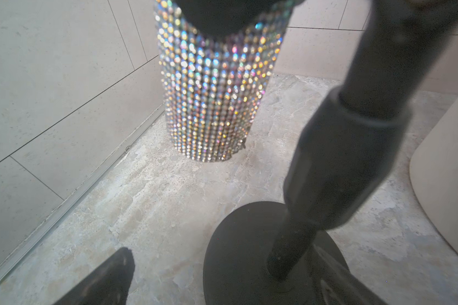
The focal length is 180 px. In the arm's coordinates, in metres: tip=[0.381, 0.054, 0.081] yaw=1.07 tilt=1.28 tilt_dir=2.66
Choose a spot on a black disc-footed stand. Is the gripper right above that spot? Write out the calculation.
Black disc-footed stand: pixel (250, 247)
Spot straight below the gripper: (225, 283)
Error right in the image ≈ 0.020 m
Error up in the image ≈ 0.021 m
Image right, in the arm's axes = (cos(yaw), sin(yaw)) = (cos(1.07), sin(1.07)) = (0.480, 0.877)
Image up, in the arm's axes = (-sin(yaw), cos(yaw)) = (-0.877, 0.480)
Move = error right × image right + error up × image up = 0.020 × (0.480, 0.877) + 0.021 × (-0.877, 0.480) = (-0.009, 0.028) m
New position = tip + move = (0.381, 0.054) + (-0.009, 0.028) = (0.372, 0.082) m
Length of the move = √((-0.009)² + 0.028²) = 0.029 m
Lined up (within 0.02 m)? 0.029 ≥ 0.02, so no
